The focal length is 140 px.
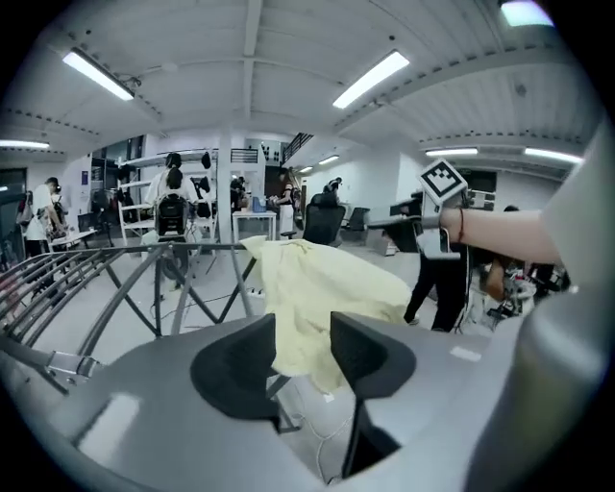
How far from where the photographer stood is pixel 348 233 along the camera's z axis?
386.0 centimetres

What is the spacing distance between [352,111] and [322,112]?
0.597 metres

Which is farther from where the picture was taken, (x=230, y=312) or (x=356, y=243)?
(x=356, y=243)

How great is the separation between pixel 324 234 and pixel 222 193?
2258 millimetres

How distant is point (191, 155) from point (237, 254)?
1.985m

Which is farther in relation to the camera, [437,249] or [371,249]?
[371,249]

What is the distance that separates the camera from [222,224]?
2762 mm

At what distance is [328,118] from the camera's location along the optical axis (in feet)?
8.397

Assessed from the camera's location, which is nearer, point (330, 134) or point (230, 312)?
point (230, 312)

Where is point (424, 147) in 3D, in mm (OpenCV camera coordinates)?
(3098, -2424, 2636)

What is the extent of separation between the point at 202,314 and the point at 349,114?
3.965m

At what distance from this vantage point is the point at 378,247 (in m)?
3.125

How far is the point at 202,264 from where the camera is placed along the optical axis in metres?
2.047

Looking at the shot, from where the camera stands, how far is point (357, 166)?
405.0 centimetres

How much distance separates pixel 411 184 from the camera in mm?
3080

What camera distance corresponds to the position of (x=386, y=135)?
9.319 ft

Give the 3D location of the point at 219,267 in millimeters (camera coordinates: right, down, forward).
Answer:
(-1279, 389, 2042)
